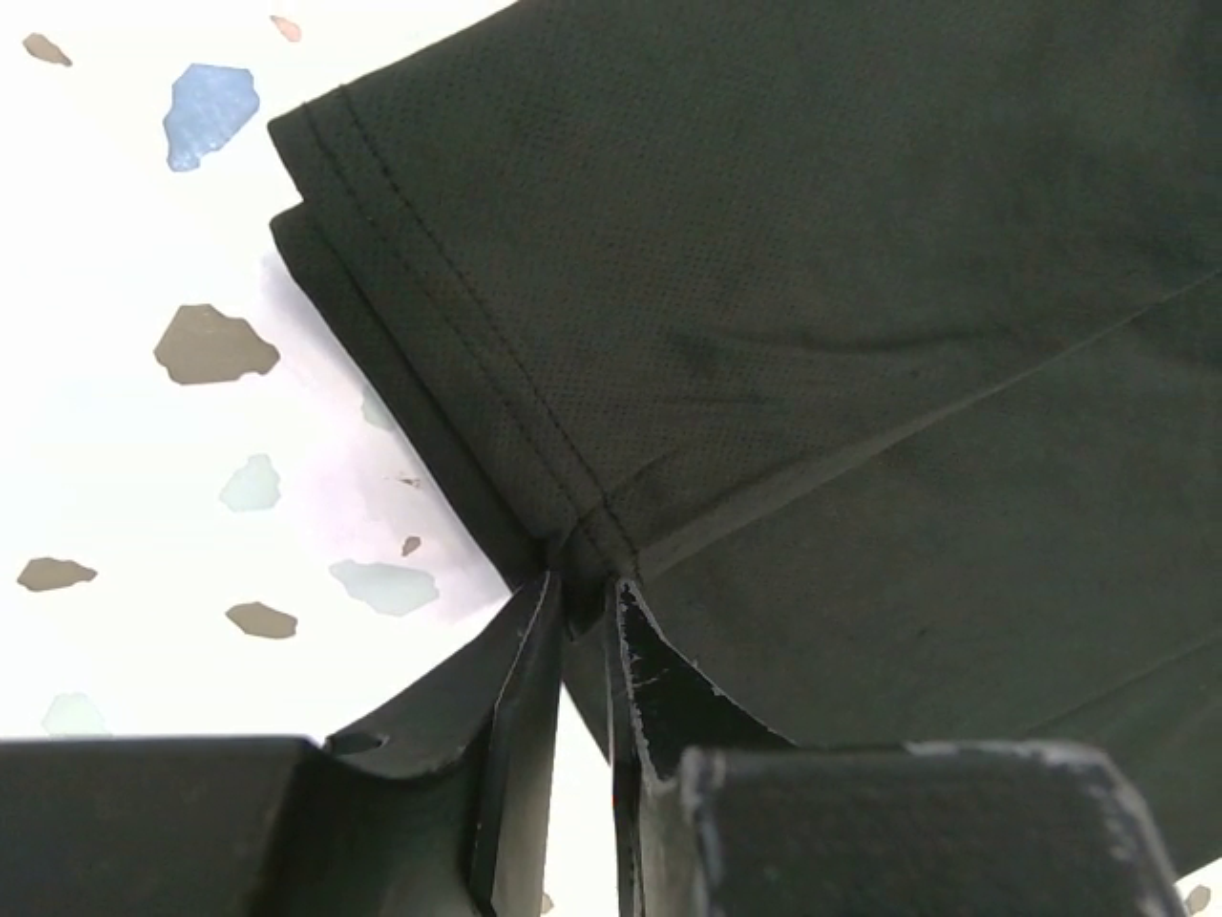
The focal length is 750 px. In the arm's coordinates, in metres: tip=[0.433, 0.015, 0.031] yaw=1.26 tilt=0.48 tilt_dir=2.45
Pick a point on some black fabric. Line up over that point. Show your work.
Black fabric: pixel (804, 314)
Where the gripper would land: (573, 558)
Gap right in the picture ≈ 0.049 m
Gap up in the picture ≈ 0.049 m
Picture right, in the arm's axes = (cos(yaw), sin(yaw)) = (cos(1.26), sin(1.26)) = (0.306, 0.952)
Picture up, in the arm's axes = (-sin(yaw), cos(yaw)) = (-0.952, 0.306)
Move = gap right · picture right + gap up · picture up = 0.049 · (0.306, 0.952) + 0.049 · (-0.952, 0.306) = (-0.032, 0.062) m
Target = tip + move = (0.433, 0.015) + (-0.032, 0.062) = (0.401, 0.077) m
Length of the move = √((-0.032)² + 0.062²) = 0.070 m
Lined up before moving (within 0.02 m)? 0.070 ≥ 0.02, so no
